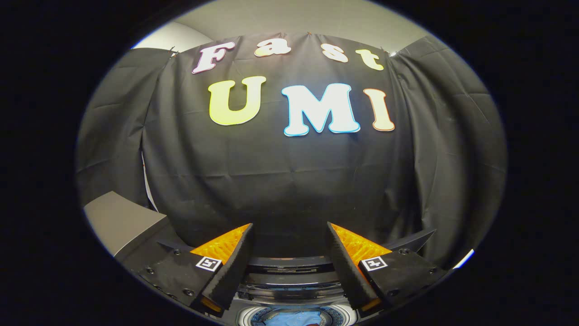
Q1. At what distance from the camera does the surface at (341, 181) appear? Use cm. A rough figure will do. Number only.
A1. 67

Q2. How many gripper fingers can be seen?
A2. Two gripper fingers

Q3. Work out how far the surface at (181, 184) is from the black cloth wall at (289, 181). Use cm. A rough figure will do. Number only.
A3. 59

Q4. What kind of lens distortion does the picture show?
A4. Strong fisheye distortion with dark, rounded edges

Q5. What's the depth of the black cloth wall at (289, 181) in this frame? Use cm. A rough figure will do. Number only.
A5. 67

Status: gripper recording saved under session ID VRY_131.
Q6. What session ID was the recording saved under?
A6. The recording was saved under session ID VRY_131.

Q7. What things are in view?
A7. There are colourful letters on a black cloth backdrop, a gripper with orange and black fingers, square black-and-white markers, and a grey object at the left.

